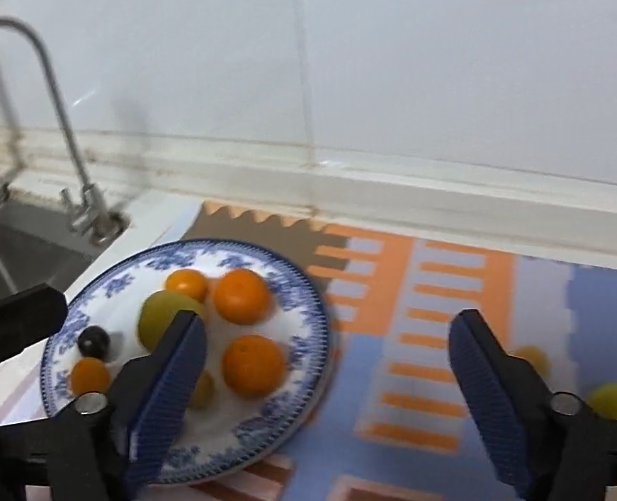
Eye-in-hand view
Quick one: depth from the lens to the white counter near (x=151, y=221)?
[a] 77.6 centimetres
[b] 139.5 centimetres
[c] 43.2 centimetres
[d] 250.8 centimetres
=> c
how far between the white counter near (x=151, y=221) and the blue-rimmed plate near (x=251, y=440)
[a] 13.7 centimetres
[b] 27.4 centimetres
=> b
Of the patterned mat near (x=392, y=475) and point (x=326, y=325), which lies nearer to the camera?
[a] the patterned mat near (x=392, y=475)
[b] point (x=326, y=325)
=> a
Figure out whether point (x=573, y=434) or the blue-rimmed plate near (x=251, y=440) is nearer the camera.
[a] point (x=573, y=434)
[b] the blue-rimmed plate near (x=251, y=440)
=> a
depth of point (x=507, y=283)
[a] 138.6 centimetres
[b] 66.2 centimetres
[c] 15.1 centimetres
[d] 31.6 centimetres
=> d
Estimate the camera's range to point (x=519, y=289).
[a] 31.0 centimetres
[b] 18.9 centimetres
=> a
